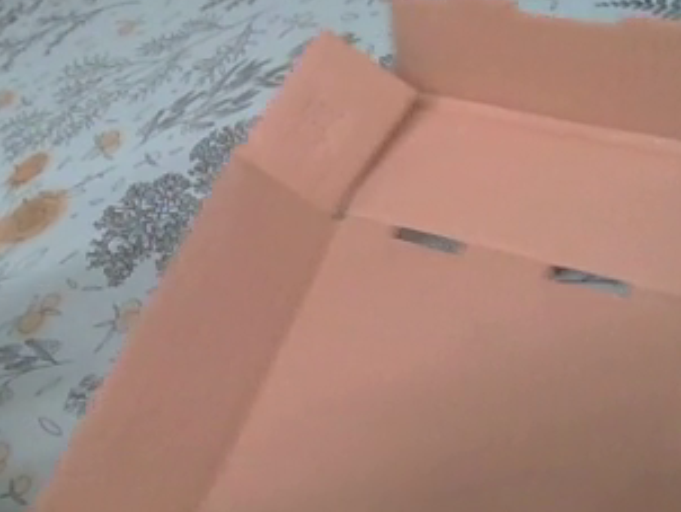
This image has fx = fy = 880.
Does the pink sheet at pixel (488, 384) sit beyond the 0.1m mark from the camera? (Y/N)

Y

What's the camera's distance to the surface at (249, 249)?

approx. 0.260m

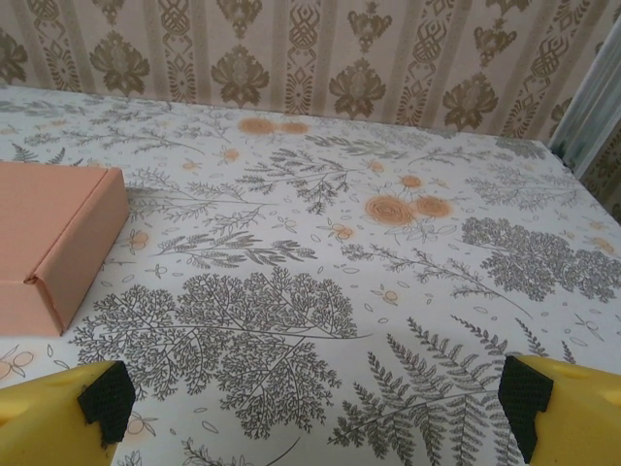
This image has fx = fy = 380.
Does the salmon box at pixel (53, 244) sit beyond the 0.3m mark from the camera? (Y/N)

N

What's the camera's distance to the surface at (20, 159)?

approx. 0.318m

